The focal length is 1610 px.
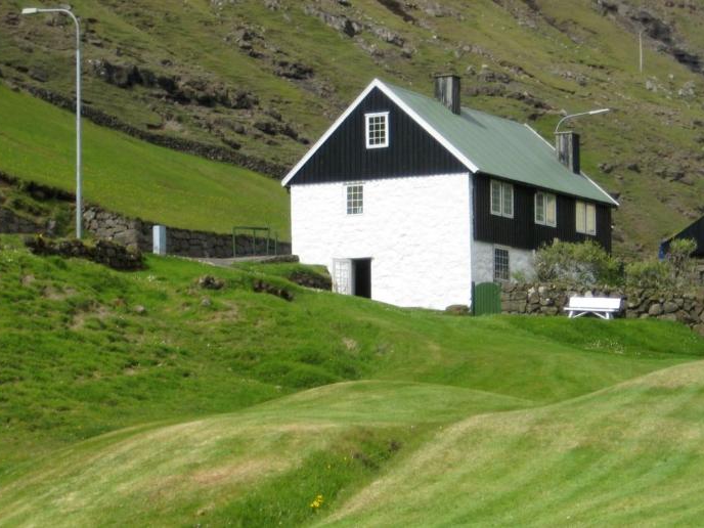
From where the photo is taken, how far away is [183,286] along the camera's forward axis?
160 feet

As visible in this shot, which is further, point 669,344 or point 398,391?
point 669,344

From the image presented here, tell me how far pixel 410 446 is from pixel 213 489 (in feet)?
12.8

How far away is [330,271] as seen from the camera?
6412cm

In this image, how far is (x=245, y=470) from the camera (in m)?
26.7

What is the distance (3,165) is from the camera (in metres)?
73.8

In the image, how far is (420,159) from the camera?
208 feet

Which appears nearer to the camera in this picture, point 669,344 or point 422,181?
point 669,344

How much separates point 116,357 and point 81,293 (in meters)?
4.52

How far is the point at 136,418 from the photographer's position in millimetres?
36673

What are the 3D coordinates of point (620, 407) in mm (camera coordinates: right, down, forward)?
(4828, 2585, 29000)

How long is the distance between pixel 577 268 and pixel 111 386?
28.2 meters

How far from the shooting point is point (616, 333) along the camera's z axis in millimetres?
53478

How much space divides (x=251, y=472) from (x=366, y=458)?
208 centimetres

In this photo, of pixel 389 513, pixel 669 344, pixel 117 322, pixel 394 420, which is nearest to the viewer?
pixel 389 513

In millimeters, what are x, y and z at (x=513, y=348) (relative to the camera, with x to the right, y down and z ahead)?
(4794, 2512, 47911)

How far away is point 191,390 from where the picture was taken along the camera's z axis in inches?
1573

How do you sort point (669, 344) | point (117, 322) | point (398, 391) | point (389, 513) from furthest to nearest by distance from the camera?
point (669, 344) → point (117, 322) → point (398, 391) → point (389, 513)

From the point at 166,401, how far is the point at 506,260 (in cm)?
2808

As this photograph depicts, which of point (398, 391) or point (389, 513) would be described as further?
point (398, 391)

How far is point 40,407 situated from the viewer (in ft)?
118

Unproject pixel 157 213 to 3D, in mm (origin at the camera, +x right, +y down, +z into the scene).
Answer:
(-9307, -2419, 76485)

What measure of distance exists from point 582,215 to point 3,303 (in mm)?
36020
